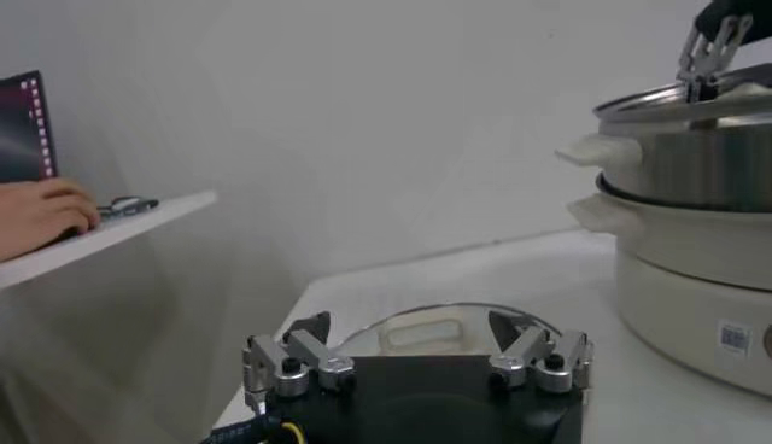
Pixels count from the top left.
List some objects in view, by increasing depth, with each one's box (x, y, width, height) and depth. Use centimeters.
1. white electric cooker: [557, 1, 215, 394]; 27.7 cm
2. silver steamer pot: [557, 64, 215, 148]; 29.2 cm

